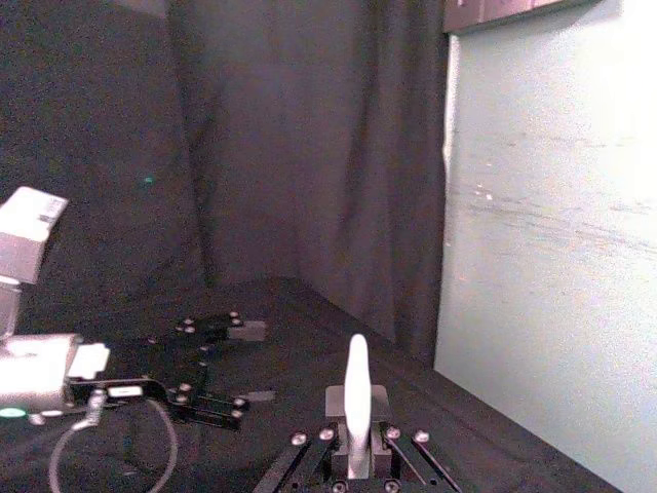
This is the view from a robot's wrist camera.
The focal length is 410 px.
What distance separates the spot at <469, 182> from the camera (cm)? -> Roughly 79.8cm.
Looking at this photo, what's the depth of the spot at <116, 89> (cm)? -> Maybe 63.8cm.
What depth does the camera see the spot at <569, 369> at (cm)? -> About 68.1cm.
